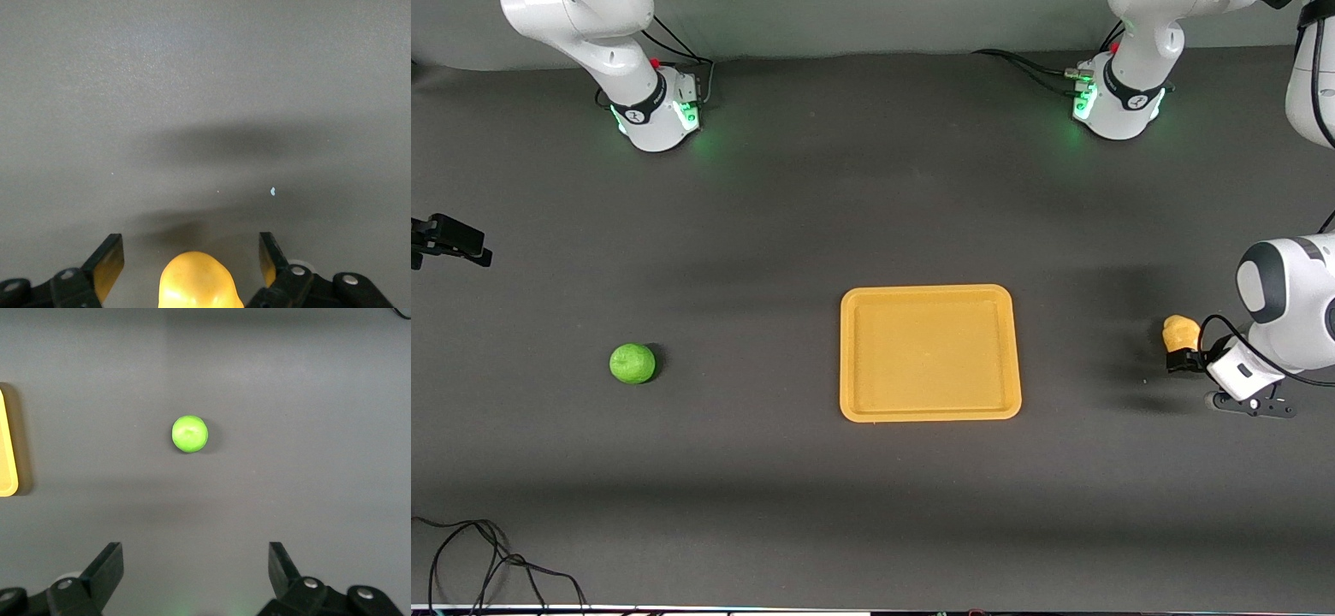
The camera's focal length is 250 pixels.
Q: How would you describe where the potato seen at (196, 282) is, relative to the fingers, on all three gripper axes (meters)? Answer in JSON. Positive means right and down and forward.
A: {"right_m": 0.00, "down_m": 0.02, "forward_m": 0.00}
